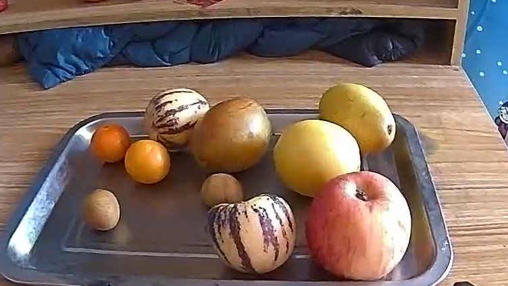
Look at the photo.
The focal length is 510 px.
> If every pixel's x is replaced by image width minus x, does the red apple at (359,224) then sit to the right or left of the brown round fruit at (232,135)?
Left.
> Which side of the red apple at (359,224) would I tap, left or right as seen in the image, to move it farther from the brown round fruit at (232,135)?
Left.
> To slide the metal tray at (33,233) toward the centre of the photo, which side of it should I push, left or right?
Left.
